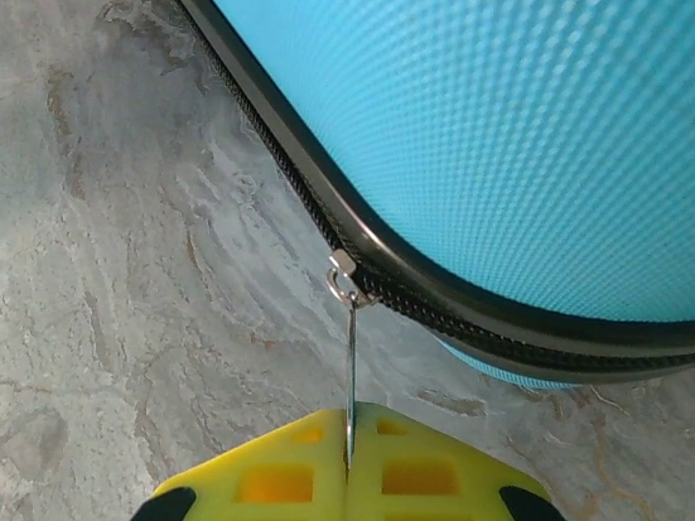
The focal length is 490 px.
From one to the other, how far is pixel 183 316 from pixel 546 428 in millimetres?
156

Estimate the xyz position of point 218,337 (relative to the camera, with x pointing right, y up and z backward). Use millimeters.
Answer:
(-56, -34, -215)

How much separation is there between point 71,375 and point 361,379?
13.7 centimetres

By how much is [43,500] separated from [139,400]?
5.5 centimetres

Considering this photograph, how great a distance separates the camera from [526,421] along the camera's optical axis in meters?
0.173

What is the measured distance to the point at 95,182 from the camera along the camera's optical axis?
27.1cm

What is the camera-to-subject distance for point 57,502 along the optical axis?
20.2 centimetres

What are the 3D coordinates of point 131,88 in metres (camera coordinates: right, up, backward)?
(-0.132, 0.105, -0.296)

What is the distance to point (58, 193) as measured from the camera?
275mm

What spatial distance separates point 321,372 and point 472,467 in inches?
5.18

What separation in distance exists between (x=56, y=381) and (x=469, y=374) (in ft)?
0.610

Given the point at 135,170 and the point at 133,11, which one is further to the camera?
the point at 133,11

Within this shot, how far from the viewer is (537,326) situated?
80 mm

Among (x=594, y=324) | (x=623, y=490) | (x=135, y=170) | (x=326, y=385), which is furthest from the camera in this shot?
(x=135, y=170)

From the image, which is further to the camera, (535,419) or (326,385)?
(326,385)

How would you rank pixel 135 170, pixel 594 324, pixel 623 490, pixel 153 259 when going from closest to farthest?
pixel 594 324, pixel 623 490, pixel 153 259, pixel 135 170

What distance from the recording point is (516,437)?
0.172m

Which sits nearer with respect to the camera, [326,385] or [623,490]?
[623,490]

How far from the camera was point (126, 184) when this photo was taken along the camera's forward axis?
264 millimetres

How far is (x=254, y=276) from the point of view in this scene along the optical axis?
222 millimetres

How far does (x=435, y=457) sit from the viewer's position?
7.3cm

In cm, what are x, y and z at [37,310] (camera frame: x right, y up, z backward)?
(-15.7, -2.6, -24.5)

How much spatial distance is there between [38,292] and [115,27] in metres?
0.190
